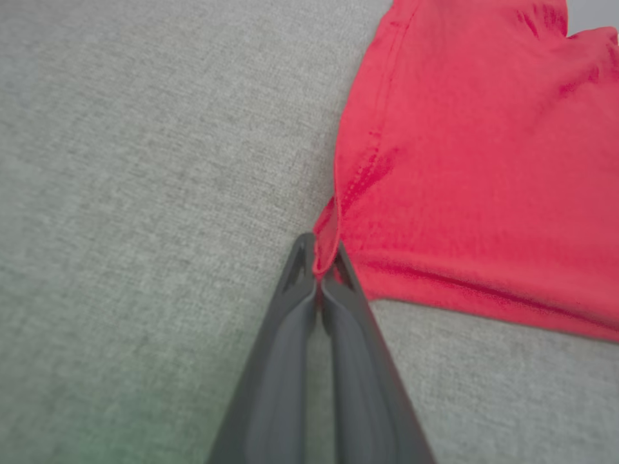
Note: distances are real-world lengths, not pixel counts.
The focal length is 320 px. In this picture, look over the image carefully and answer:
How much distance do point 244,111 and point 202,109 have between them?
1.6cm

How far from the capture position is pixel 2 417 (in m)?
0.073

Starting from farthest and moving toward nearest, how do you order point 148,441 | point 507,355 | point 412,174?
point 412,174 > point 507,355 > point 148,441

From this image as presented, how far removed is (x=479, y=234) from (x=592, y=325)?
0.052 m

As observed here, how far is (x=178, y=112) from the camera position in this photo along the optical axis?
11.8 cm

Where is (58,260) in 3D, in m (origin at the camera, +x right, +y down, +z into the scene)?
(-0.070, 0.008, 0.090)

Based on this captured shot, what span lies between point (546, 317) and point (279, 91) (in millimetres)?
132

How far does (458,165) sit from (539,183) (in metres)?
0.038

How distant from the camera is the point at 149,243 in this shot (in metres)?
0.095

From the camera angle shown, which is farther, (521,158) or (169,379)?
(521,158)

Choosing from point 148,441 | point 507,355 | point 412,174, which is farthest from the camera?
point 412,174

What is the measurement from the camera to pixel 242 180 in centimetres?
10.9

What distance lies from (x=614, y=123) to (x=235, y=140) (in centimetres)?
20.0

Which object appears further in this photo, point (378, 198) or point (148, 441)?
point (378, 198)

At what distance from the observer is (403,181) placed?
4.64 inches

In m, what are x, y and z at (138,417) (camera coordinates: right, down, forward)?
(-0.042, 0.045, 0.079)

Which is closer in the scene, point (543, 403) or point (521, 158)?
point (543, 403)

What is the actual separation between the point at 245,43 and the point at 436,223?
0.117m

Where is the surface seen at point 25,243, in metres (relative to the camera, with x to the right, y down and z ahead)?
(-0.080, 0.003, 0.090)

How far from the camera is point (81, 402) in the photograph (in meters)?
0.078

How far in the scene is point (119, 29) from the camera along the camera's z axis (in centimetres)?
13.5

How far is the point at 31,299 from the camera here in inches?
3.33

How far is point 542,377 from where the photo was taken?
0.097 m
